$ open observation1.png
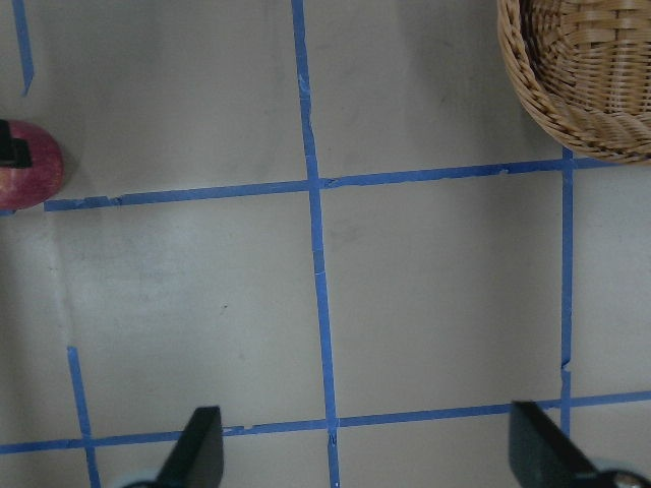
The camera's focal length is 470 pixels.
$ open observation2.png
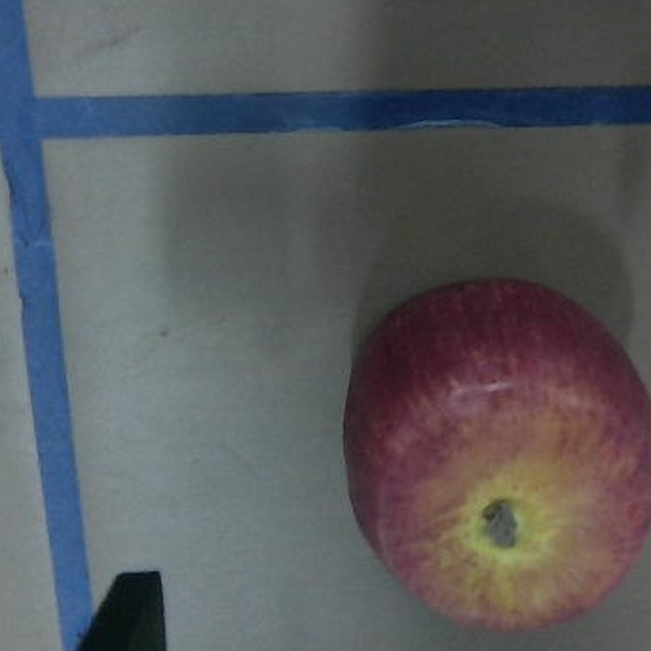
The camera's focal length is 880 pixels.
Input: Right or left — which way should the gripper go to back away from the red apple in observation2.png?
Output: left
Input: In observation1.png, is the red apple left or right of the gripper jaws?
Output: left
